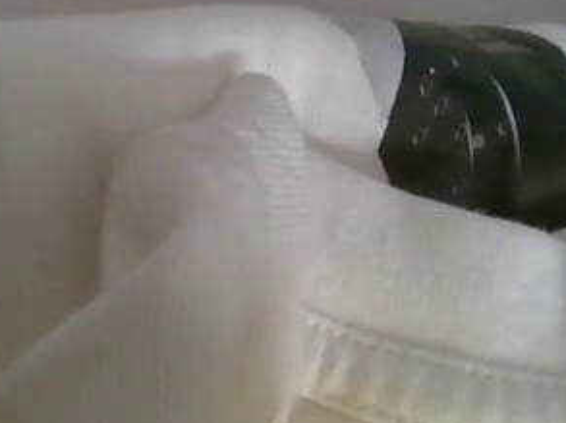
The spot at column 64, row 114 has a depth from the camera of 8.1 centimetres.
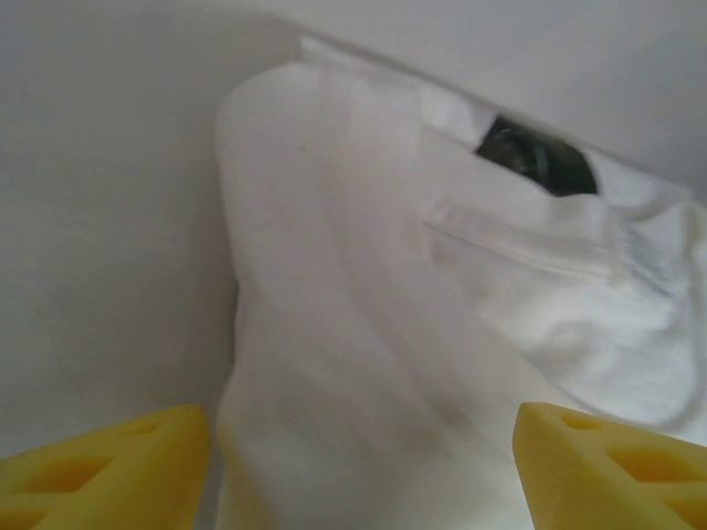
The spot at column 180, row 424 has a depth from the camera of 8.2 centimetres.
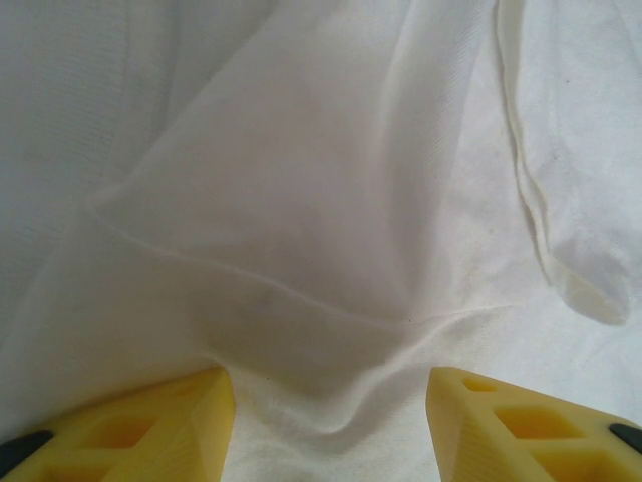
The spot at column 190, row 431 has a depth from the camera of 6.9 centimetres.
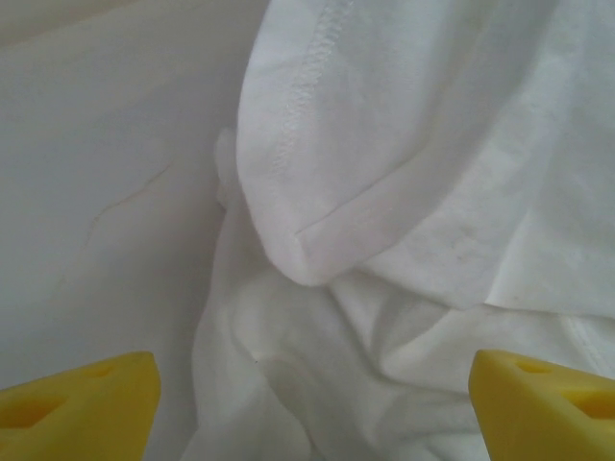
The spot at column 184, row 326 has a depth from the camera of 21.7 centimetres.
